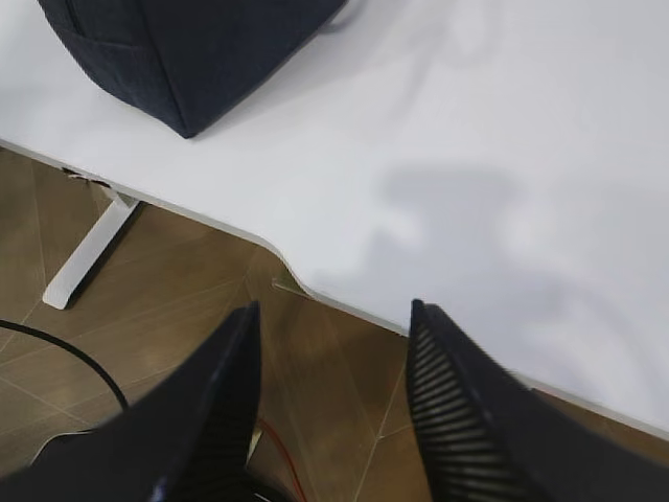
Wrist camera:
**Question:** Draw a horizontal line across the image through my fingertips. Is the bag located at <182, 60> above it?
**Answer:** Yes.

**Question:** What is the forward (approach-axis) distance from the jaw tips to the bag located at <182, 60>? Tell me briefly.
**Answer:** Looks like 30.0 cm.

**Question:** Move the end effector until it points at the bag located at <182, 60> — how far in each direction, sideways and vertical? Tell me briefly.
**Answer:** Go 10.4 cm left and 3.1 cm up.

